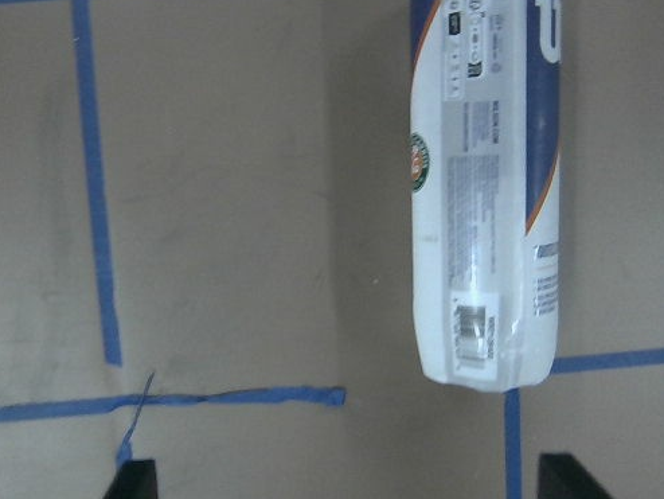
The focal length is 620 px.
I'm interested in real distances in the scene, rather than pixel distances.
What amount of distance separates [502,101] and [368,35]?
0.321 feet

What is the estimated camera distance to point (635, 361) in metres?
0.39

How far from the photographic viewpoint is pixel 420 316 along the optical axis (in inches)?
12.93

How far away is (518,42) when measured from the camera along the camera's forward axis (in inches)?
11.51

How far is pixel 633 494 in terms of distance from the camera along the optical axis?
1.323ft

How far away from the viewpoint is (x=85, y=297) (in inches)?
13.98

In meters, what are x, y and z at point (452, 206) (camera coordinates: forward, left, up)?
(0.309, -0.058, 0.021)

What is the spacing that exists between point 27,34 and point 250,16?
12.4 centimetres

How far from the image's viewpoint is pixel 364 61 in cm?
35.5

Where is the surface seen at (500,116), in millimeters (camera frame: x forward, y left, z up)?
(296, -79, 62)

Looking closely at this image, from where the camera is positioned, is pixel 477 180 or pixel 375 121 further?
pixel 375 121

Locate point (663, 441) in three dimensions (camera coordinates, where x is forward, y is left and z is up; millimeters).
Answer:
(401, -206, -120)

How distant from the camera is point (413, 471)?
0.39m

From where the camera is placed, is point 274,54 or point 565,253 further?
point 565,253

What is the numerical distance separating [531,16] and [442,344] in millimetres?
162

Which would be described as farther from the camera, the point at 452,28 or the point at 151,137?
the point at 151,137

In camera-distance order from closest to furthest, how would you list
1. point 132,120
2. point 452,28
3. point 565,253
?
point 452,28 < point 132,120 < point 565,253

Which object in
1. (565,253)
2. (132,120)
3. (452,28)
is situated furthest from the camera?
(565,253)

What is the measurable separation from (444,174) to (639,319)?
0.17 metres

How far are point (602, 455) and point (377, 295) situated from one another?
0.18 meters

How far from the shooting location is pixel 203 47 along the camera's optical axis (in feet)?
1.13

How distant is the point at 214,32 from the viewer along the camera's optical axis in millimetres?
345

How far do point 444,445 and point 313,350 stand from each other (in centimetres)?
10.1
